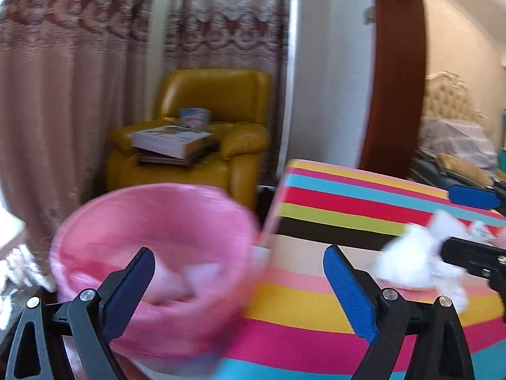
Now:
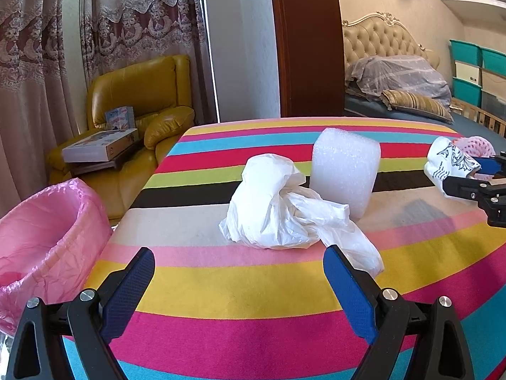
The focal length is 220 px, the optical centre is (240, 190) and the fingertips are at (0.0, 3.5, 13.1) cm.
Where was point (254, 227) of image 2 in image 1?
[406, 274]
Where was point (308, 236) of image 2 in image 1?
[433, 283]
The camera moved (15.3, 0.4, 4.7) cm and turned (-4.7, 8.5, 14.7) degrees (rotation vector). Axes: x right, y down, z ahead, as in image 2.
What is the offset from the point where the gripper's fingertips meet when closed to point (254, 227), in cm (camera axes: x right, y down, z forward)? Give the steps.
Match in image 1: (406, 274)
Lens distortion: too large to triangulate
Depth by eye ≈ 14.3 cm
Right of the camera = (x - centre x) × depth / focal length = (254 - 240) × 14.3 / 220 = 0.9 cm
Down from the camera = (y - centre y) × depth / focal length = (227 - 190) × 14.3 / 220 = 2.4 cm
Offset = (right, down, depth) - fingertips = (0.9, 2.4, 14.3) - (0.0, 3.5, 13.1) = (0.9, -1.1, 1.2) cm
Between the fingers? maybe
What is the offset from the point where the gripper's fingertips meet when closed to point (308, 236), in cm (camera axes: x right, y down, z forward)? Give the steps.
Match in image 1: (433, 283)
Lens distortion: too large to triangulate
Depth by eye ≈ 13.7 cm
Right of the camera ≈ 4.5 cm
Down from the camera ≈ 3.0 cm
Offset = (right, down, depth) - fingertips = (4.5, 3.0, 13.7) - (0.0, 3.5, 13.1) = (4.5, -0.5, 0.6) cm
Between the fingers? maybe
